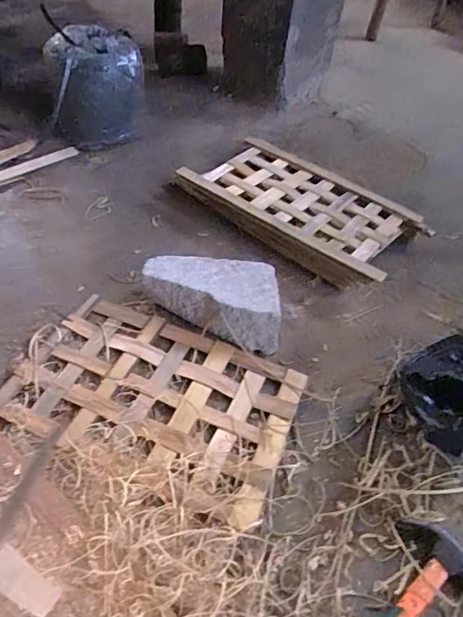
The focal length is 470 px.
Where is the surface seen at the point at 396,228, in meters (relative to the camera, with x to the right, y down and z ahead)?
(0.294, -0.142, 0.827)

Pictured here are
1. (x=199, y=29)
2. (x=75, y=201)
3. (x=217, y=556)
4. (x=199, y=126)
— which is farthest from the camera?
(x=199, y=29)

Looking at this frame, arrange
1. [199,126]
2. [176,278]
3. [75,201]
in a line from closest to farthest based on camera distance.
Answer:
[176,278] → [75,201] → [199,126]

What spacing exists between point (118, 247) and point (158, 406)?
12.82 inches

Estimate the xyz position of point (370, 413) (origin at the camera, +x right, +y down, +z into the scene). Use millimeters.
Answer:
(185, 139, 617)

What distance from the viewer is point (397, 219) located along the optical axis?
0.84 metres

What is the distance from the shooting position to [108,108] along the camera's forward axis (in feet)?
3.17

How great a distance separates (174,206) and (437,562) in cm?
67.7

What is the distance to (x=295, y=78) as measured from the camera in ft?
3.67

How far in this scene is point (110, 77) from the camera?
917 mm

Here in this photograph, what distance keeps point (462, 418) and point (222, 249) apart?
0.46m

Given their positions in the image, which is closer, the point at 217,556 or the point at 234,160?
the point at 217,556

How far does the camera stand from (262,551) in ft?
1.58

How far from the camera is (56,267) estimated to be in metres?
0.76

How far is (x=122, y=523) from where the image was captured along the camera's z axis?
45.6 centimetres

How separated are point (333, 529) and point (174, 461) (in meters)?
0.19

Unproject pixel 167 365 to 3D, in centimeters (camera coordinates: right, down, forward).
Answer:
(-8.8, 7.9, 63.9)

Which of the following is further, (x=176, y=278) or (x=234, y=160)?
(x=234, y=160)

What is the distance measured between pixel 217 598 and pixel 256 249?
0.53 m

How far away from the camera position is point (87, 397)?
0.59 meters

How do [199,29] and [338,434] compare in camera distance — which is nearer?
[338,434]

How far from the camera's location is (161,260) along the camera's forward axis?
697 millimetres

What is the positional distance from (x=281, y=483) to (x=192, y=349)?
21.9cm
